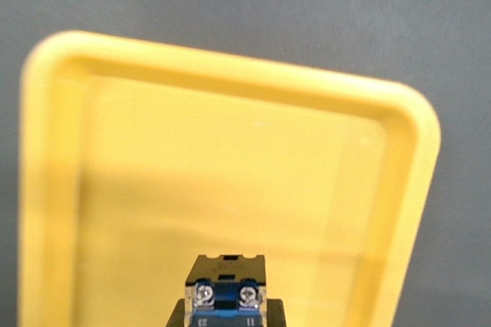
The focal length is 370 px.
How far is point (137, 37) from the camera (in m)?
0.248
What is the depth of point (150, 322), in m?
0.293
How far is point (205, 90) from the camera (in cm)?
25.3
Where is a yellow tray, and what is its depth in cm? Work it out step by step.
Location: (167, 155)
Edges: (20, 203), (422, 209)
Span in pixels = sqrt((422 - 20)**2 + (209 - 203)**2) = 402 px
Actual span ~ 26.4 cm
Distance from the camera = focal length * actual span / span in pixels = 370 * 26.4 / 402 = 24.3 cm
